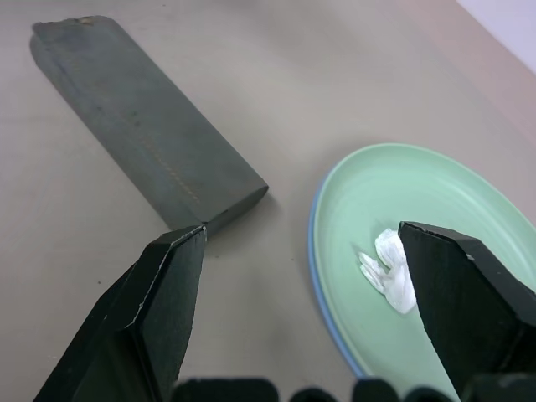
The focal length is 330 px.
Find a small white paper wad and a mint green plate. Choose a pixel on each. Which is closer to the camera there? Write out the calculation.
Small white paper wad: pixel (391, 269), depth ≈ 21.4 cm
Mint green plate: pixel (435, 218), depth ≈ 25.8 cm
Depths: 21.4 < 25.8
Closer: small white paper wad
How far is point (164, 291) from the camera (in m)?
0.069
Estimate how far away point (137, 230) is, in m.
0.177
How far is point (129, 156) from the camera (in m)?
0.173
